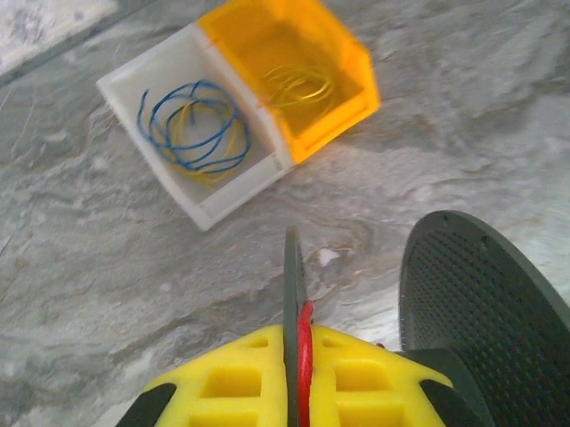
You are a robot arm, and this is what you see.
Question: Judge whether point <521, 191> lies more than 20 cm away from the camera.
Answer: Yes

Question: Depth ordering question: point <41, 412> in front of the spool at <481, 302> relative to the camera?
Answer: No

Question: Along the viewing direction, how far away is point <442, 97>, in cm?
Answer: 42.9

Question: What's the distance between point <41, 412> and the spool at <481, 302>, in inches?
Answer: 16.9

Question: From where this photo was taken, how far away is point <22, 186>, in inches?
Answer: 16.2

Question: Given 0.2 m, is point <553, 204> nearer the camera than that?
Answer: No

